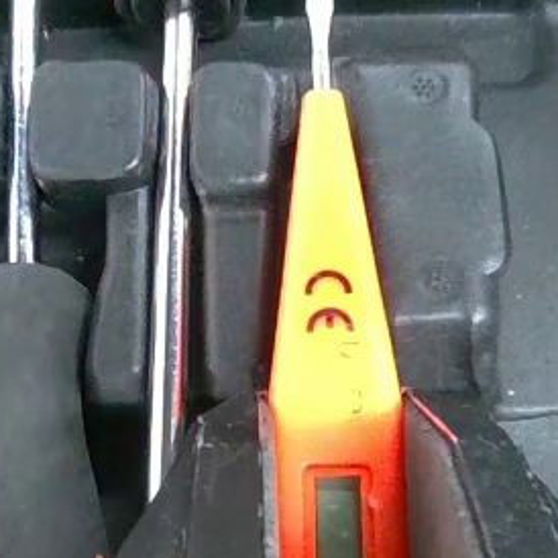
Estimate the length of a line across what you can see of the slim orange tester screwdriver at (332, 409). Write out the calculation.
Real size ≈ 1.5 cm
Edges: (269, 411), (400, 408)
Size in the image = √((400 - 269)² + (411 - 408)²) = 131 px
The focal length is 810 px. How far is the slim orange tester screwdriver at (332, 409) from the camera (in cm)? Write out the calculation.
Distance from the camera = focal length × real size / size in the image = 810 × 1.5 / 131 = 9.3 cm
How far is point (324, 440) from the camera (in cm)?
9.2
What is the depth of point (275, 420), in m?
0.093
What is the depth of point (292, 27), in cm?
13.6
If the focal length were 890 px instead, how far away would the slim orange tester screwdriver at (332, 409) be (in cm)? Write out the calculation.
Distance from the camera = focal length × real size / size in the image = 890 × 1.5 / 131 = 10.2 cm
